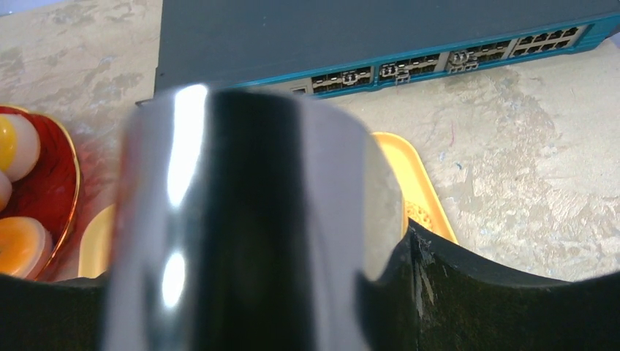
The nearer to the camera, of the point at column 80, row 36 and the point at column 577, row 246, is the point at column 577, row 246.
The real-world distance between the point at column 577, row 246 and the point at column 484, row 38 is approximately 19.4 cm.
The Euclidean distance from the point at column 27, row 40 to the point at column 97, row 214 measures 30.2 cm.
The point at column 484, row 38 lies at roughly 28.8 cm from the camera.
The point at column 55, row 314 is at a depth of 5.5 cm.
